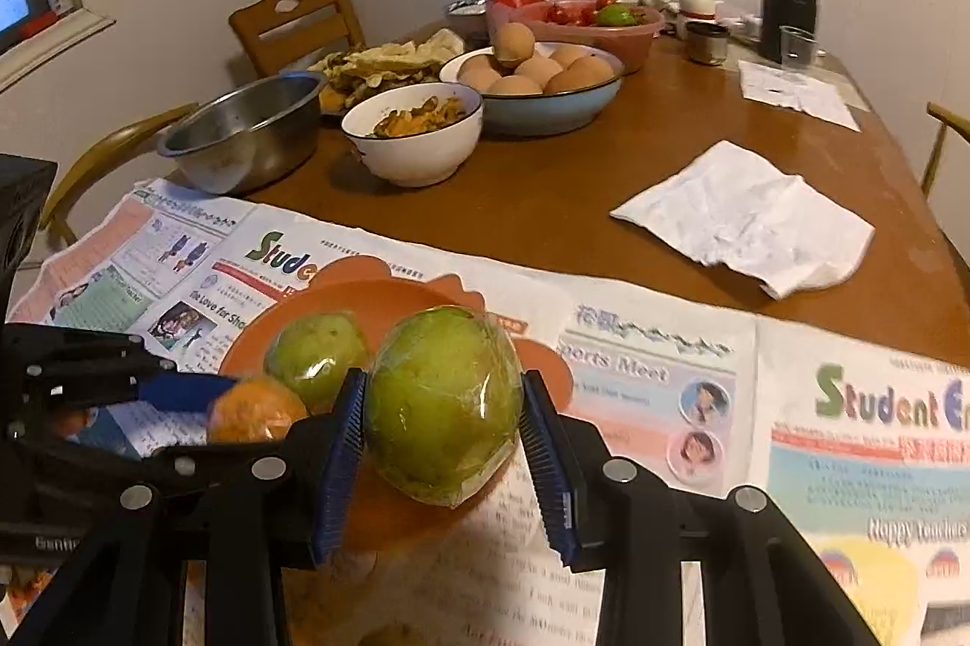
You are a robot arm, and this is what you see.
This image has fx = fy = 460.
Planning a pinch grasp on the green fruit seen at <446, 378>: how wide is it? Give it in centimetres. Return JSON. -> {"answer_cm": 3.7}
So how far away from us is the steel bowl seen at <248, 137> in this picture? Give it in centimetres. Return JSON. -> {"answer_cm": 35.0}
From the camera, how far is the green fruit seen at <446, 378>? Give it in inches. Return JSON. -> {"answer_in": 3.9}
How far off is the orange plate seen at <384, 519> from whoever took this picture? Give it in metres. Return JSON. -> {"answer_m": 0.159}
